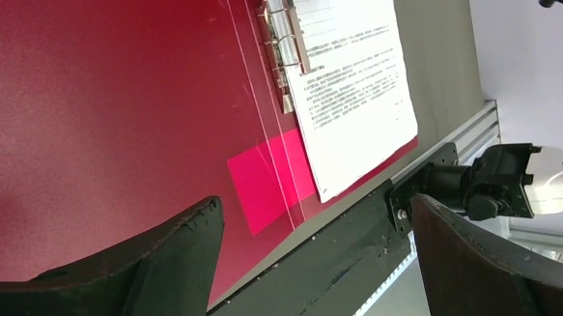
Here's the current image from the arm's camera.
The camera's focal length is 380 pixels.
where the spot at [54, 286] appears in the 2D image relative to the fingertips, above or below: below
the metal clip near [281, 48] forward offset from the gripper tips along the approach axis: 0.220 m
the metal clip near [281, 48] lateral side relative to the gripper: left
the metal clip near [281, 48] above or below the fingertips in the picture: above
